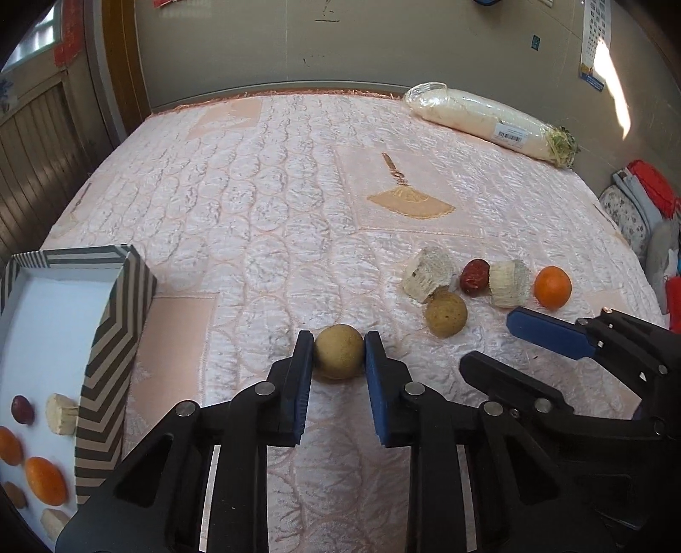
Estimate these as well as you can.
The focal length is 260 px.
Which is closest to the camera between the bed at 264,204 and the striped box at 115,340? striped box
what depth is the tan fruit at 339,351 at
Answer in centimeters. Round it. 11
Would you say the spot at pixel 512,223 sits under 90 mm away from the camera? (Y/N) N
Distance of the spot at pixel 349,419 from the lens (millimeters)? 108
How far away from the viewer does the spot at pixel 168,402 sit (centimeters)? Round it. 10
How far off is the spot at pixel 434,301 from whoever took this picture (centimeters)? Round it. 13
